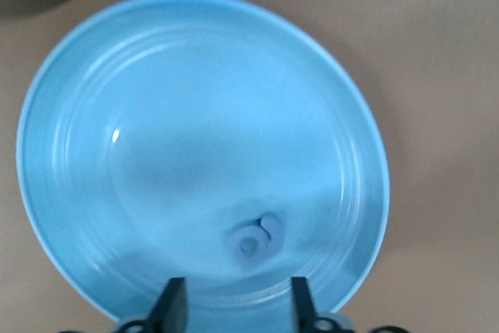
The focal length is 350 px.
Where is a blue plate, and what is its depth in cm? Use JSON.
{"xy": [199, 145], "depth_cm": 19.5}
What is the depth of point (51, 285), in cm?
25.3
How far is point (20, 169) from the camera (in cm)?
18.6
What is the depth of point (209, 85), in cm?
18.5
